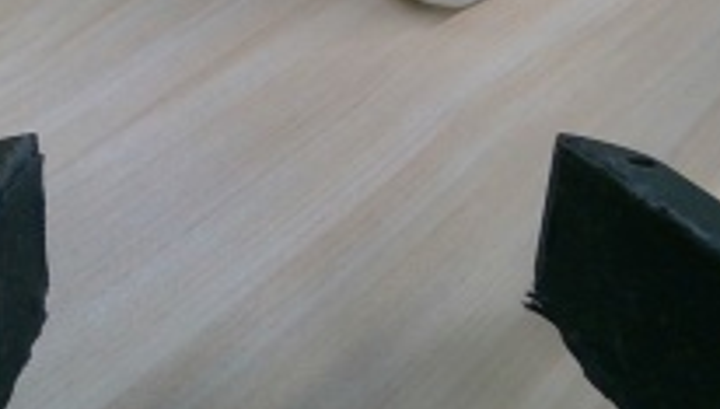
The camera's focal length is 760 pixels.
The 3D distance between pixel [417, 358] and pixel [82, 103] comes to 8.7 centimeters.
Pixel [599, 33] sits 20.9 centimeters from the camera.
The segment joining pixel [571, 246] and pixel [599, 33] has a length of 12.7 centimeters.
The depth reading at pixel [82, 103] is 15.8 centimeters.
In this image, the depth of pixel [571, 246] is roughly 9.8 centimeters.
